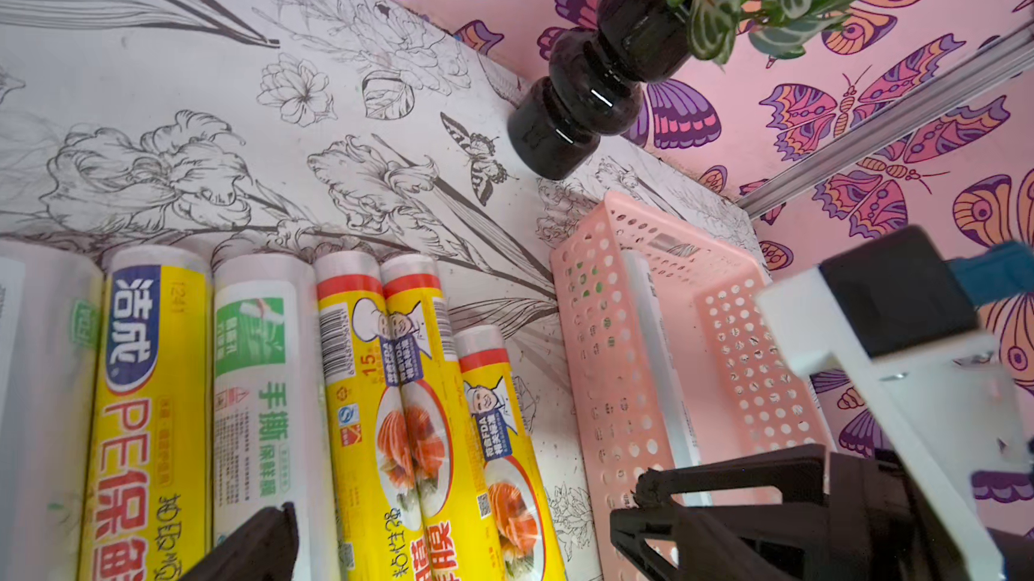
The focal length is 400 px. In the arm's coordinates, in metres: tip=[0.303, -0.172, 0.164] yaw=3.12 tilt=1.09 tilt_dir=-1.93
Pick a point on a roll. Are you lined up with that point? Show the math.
Roll: pixel (271, 437)
Spot straight below the gripper: (338, 543)
Offset right in the picture ≈ -0.040 m
Offset up in the picture ≈ 0.036 m
Picture right, in the arm's axes = (cos(yaw), sin(yaw)) = (cos(3.12), sin(3.12)) = (-1.000, 0.022)
Picture up, in the arm's axes = (-sin(yaw), cos(yaw)) = (-0.022, -1.000)
Move = offset right * picture right + offset up * picture up = -0.040 * (-1.000, 0.022) + 0.036 * (-0.022, -1.000) = (0.039, -0.037) m
New position = tip + move = (0.303, -0.172) + (0.039, -0.037) = (0.342, -0.209) m
Distance to move = sqrt(0.039^2 + (-0.037)^2) = 0.054 m
Lined up (within 0.02 m)? 0.054 >= 0.02, so no
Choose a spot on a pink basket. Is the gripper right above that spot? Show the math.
Pink basket: pixel (751, 405)
Spot straight below the gripper: (338, 543)
Offset right in the picture ≈ 0.397 m
Offset up in the picture ≈ 0.122 m
Picture right, in the arm's axes = (cos(yaw), sin(yaw)) = (cos(3.12), sin(3.12)) = (-1.000, 0.022)
Picture up, in the arm's axes = (-sin(yaw), cos(yaw)) = (-0.022, -1.000)
Move = offset right * picture right + offset up * picture up = 0.397 * (-1.000, 0.022) + 0.122 * (-0.022, -1.000) = (-0.400, -0.113) m
New position = tip + move = (0.303, -0.172) + (-0.400, -0.113) = (-0.097, -0.285) m
Distance to move = sqrt((-0.400)^2 + (-0.113)^2) = 0.416 m
Lined up (within 0.02 m)? 0.416 >= 0.02, so no
